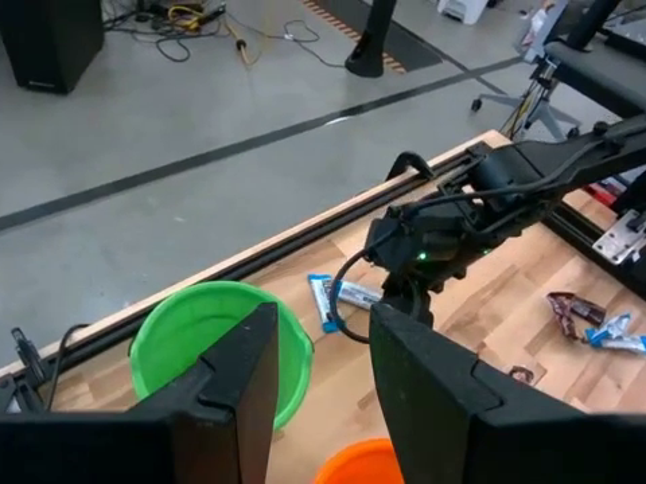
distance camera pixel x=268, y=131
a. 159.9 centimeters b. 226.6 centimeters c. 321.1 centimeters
b.
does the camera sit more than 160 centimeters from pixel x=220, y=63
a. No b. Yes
b.
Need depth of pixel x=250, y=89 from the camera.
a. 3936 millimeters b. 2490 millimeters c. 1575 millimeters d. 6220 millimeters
b.
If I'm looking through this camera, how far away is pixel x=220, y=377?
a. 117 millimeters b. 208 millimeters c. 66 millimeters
c.
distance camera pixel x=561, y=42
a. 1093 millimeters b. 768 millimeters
a.
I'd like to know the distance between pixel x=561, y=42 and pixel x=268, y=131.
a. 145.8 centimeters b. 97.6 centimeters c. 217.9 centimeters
a.
